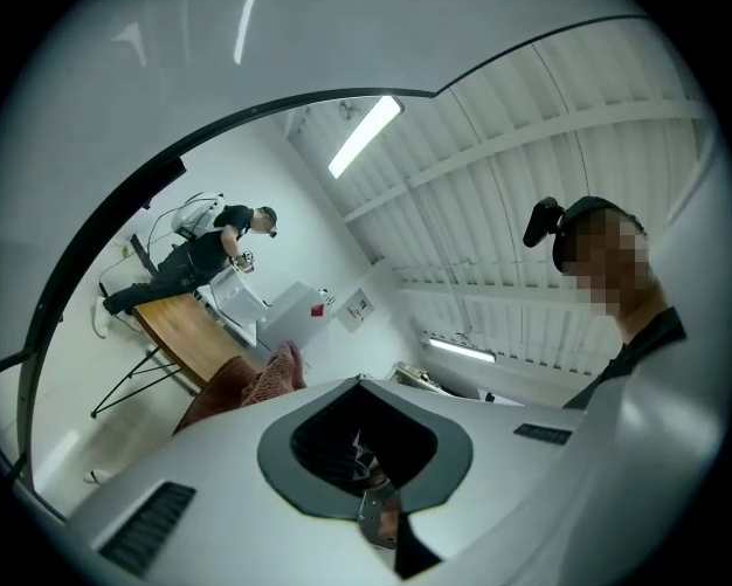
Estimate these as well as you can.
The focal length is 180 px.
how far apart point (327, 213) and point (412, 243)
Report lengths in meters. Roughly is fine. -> 1.35 meters.
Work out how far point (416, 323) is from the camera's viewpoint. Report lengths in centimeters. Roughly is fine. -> 384 centimeters.
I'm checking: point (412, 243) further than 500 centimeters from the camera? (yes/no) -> No.
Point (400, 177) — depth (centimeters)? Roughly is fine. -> 161 centimeters.
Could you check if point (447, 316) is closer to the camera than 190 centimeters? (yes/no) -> No.
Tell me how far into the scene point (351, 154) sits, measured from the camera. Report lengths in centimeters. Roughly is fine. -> 144 centimeters.
